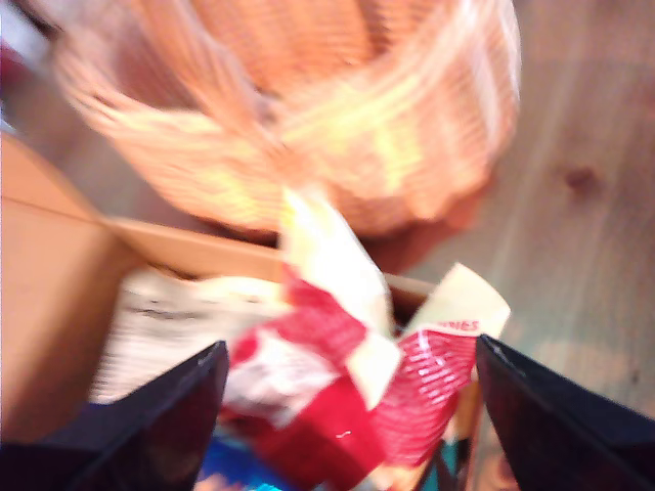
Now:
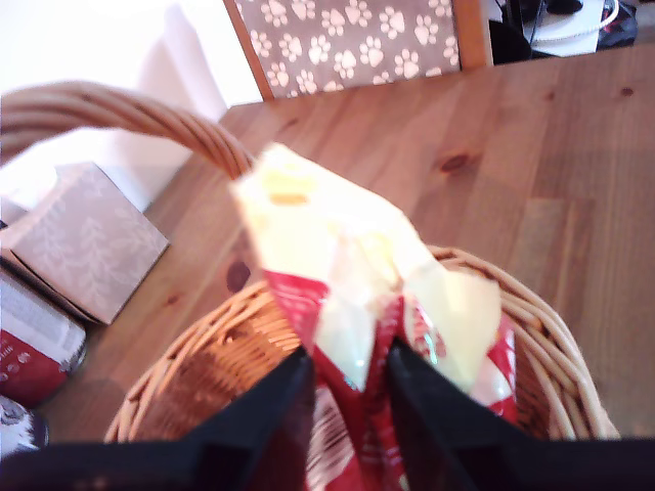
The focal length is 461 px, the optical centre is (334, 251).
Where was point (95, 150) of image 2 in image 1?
out of view
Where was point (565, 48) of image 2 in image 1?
out of view
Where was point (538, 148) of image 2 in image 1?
out of view
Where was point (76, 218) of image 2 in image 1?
out of view
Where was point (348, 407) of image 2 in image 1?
moved
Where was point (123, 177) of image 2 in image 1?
out of view
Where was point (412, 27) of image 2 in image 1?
out of view
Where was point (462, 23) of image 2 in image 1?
out of view
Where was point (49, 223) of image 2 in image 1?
out of view
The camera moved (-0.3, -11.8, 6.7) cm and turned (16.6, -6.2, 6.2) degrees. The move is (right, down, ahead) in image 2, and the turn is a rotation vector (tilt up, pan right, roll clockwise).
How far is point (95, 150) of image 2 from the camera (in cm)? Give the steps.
In image 1: out of view, so can't triangulate
Estimated depth ≈ 53.3 cm
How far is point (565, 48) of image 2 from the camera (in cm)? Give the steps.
In image 1: out of view, so can't triangulate
Estimated depth ≈ 103.8 cm
